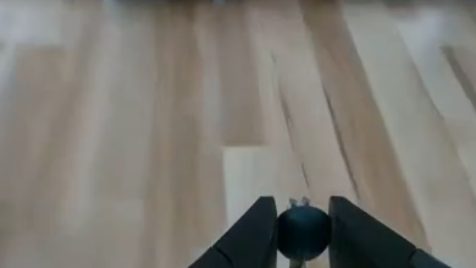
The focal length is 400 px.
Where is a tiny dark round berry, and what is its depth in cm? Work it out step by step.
Position in the image: (304, 230)
Opposite edges: (281, 214), (320, 253)
Size in the image = sqrt((320 - 281)^2 + (253 - 214)^2) = 55 px
Actual size: about 1.4 cm
Depth = focal length * actual size / size in the image = 400 * 1.4 / 55 = 10.2 cm
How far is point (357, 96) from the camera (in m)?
0.333
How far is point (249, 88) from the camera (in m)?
0.322
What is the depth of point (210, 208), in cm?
25.5
